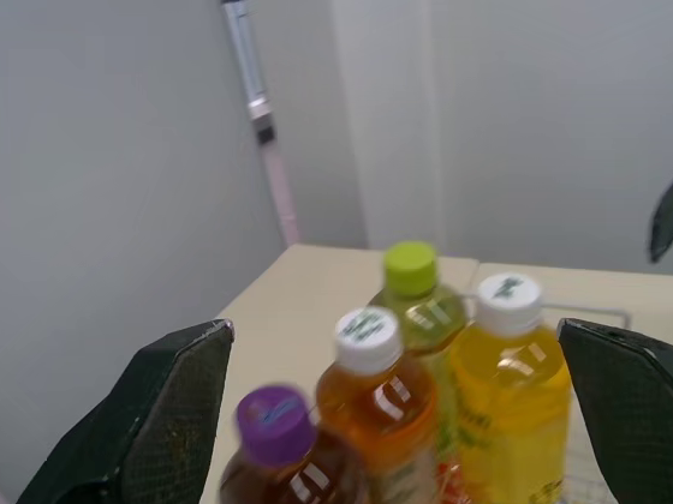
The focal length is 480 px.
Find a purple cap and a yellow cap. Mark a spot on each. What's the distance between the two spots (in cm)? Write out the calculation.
Purple cap: at (278, 432), depth ≈ 17.7 cm
Yellow cap: at (409, 261), depth ≈ 25.5 cm
Offset across the image ≈ 9.0 cm
Depth offset = 25.5 - 17.7 = 7.8 cm
Total distance = √(offset across the image² + depth offset²) = √(9.0² + 7.8²) = 11.9 cm
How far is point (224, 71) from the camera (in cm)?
91.7
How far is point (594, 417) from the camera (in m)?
0.089
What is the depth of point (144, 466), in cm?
6.1
